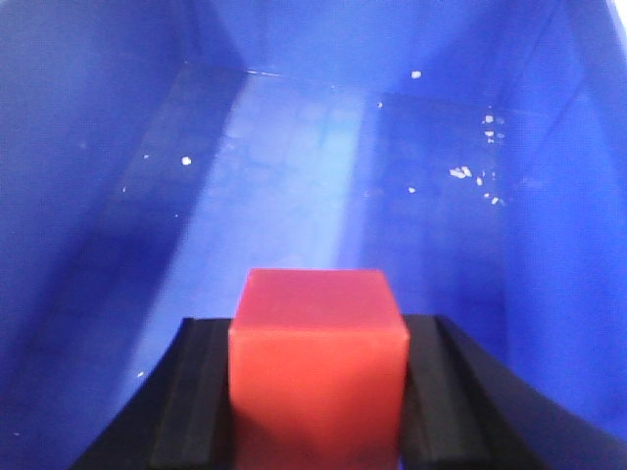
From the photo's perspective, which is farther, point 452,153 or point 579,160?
point 452,153

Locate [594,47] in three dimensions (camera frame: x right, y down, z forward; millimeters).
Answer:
(164, -99, 289)

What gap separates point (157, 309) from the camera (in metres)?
0.329

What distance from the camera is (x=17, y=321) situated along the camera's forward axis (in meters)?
0.296

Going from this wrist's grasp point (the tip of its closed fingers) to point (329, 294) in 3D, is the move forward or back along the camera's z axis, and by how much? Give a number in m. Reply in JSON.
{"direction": "back", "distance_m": 0.021}

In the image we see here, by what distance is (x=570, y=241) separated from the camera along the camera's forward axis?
27.9cm

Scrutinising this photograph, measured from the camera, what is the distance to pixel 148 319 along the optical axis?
0.324 metres

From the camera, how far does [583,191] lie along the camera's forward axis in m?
0.274

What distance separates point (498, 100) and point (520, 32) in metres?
0.067

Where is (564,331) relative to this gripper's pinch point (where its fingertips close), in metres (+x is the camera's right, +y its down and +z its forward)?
(0.136, 0.033, 0.148)

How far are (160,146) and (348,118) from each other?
0.169 metres

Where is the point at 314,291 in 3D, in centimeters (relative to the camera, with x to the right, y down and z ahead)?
(0.0, 1.5, 10.0)

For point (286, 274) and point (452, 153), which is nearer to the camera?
point (286, 274)

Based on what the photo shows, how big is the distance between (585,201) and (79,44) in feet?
1.050

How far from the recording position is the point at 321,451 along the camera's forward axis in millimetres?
71

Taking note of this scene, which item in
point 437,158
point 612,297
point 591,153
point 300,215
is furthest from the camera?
point 437,158

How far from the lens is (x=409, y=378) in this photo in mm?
87

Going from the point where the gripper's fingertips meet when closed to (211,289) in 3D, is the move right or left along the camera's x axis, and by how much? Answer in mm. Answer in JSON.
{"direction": "left", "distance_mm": 72}

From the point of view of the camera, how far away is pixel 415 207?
393 mm

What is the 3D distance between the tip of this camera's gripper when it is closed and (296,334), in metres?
0.039

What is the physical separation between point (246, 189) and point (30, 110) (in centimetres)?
16.2

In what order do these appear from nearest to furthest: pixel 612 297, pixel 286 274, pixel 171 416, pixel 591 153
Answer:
pixel 171 416
pixel 286 274
pixel 612 297
pixel 591 153

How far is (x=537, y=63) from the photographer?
37.3cm

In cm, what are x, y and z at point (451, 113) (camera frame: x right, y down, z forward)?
(12.8, -9.7, 46.1)

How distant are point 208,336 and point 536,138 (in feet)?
1.084

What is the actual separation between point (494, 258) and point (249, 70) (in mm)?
288

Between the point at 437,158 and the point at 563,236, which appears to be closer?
the point at 563,236
